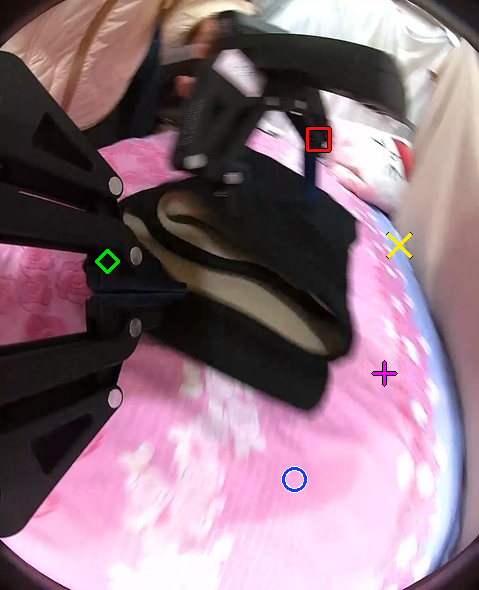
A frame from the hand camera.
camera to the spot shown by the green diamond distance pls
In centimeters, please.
I'd estimate 6.8 cm.
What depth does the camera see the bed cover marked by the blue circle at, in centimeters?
The bed cover marked by the blue circle sits about 10.8 cm away.
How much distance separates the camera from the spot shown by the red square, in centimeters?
16.4 cm from the camera.
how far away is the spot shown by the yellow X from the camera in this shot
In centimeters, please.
The spot shown by the yellow X sits about 60.4 cm away.
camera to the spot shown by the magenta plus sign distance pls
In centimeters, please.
I'd say 21.2 cm.
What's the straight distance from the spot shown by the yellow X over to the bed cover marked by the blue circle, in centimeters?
75.5 cm or so.
